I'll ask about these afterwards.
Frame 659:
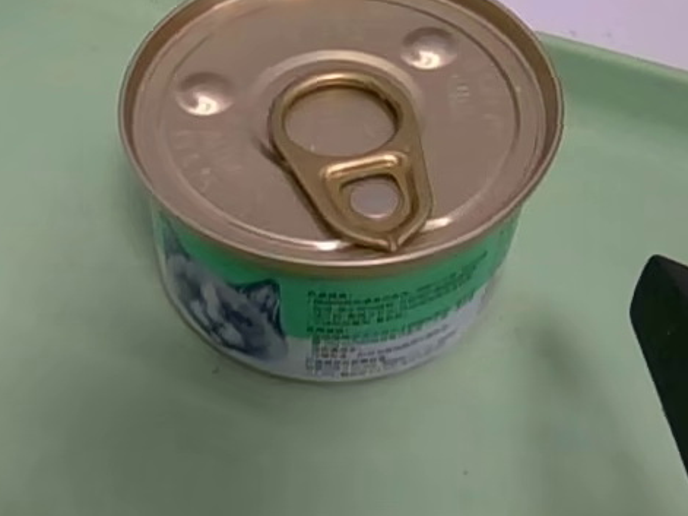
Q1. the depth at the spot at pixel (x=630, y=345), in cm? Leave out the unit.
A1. 17.6

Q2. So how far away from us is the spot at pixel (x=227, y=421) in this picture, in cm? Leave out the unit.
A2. 15.9

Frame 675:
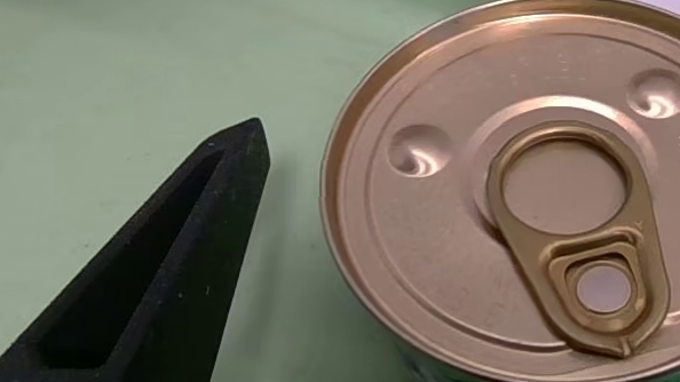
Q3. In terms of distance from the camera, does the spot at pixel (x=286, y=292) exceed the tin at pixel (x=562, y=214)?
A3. Yes

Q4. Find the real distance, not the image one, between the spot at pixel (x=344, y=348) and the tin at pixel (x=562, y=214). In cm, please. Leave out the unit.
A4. 5.5

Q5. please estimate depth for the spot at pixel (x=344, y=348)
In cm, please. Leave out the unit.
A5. 13.5

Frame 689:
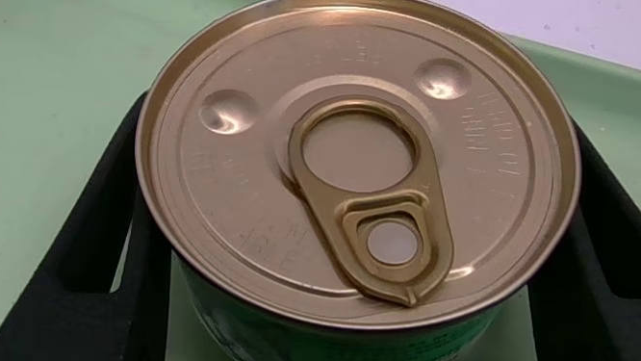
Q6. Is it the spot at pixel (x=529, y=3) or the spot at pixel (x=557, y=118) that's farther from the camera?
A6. spot at pixel (x=529, y=3)

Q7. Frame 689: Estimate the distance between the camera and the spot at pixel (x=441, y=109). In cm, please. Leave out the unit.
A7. 10.5

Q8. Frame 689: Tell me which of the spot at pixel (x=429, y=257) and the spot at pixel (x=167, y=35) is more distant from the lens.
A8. spot at pixel (x=167, y=35)

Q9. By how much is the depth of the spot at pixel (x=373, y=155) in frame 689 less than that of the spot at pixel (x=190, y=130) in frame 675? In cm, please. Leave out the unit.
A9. 7.1

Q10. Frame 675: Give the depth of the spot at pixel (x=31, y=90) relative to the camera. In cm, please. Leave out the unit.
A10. 18.7

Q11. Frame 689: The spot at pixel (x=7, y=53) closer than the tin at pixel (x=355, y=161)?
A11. No

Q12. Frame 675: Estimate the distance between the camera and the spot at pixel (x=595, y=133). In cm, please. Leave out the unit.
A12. 9.9

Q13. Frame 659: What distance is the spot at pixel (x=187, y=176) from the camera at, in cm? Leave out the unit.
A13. 13.7

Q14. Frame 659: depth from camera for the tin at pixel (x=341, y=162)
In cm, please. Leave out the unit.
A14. 13.9

